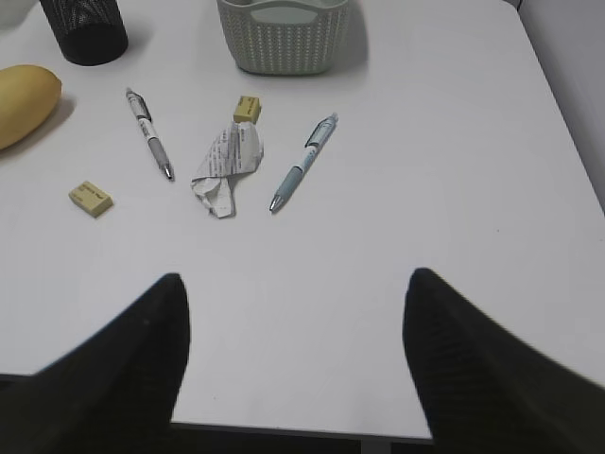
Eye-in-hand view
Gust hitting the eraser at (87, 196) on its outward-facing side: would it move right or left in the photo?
right
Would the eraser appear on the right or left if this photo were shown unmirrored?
left
